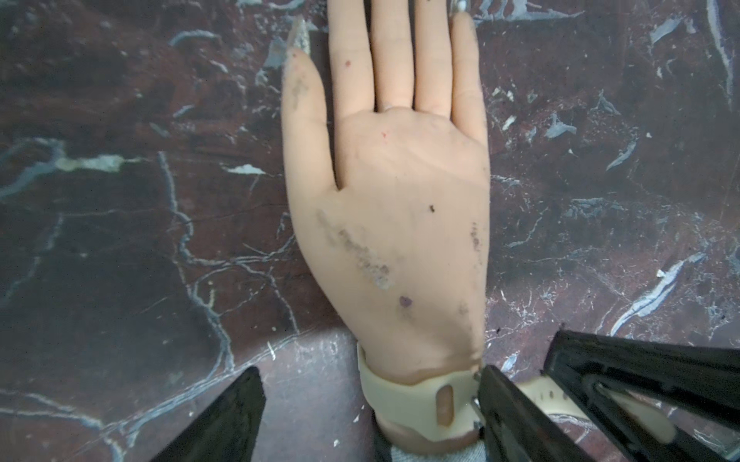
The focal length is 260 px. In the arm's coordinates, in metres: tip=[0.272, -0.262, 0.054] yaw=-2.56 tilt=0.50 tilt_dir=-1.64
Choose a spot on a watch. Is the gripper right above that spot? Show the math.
Watch: at (405, 404)
Going straight down, the gripper lands at: (363, 365)
Gap right in the image ≈ 0.014 m
Gap up in the image ≈ -0.012 m
Image right, in the arm's axes = (cos(yaw), sin(yaw)) = (cos(-2.56), sin(-2.56)) = (-0.836, -0.549)
Image up, in the arm's axes = (-sin(yaw), cos(yaw)) = (0.549, -0.836)
Move = gap right * image right + gap up * image up = 0.014 * (-0.836, -0.549) + (-0.012) * (0.549, -0.836) = (-0.018, 0.002) m
Goal = tip + move = (0.272, -0.262) + (-0.018, 0.002) = (0.254, -0.260) m
Distance to move = sqrt((-0.018)^2 + 0.002^2) = 0.018 m
Lined up (within 0.02 m)? 0.018 < 0.02, so yes
